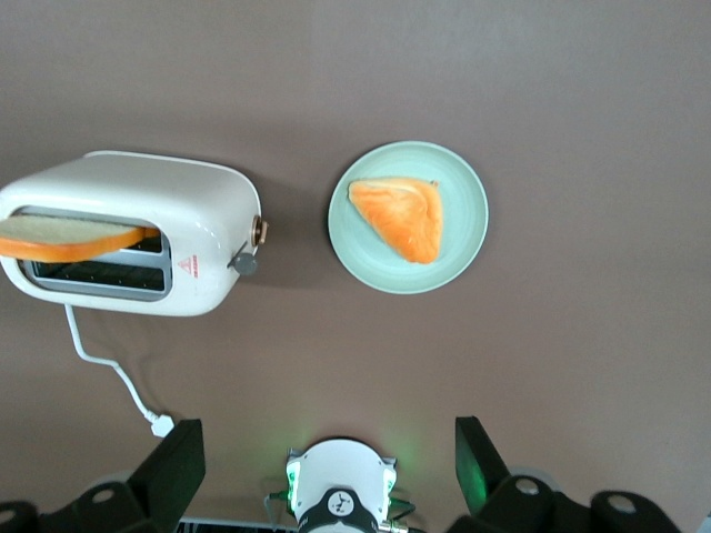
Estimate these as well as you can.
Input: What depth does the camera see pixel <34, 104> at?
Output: The camera is 50.4 centimeters from pixel <34, 104>.
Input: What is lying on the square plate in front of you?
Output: The plate is round, not square; a golden-brown, triangular piece of food is on it.
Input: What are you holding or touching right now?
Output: Nothing
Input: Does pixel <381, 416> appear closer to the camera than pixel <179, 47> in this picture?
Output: No.
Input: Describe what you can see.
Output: A white toaster with a slice of bread in its slot and a pale blue-green plate with a golden-brown piece of food sit on a grey-brown surface, with black and white robot parts along the bottom edge.
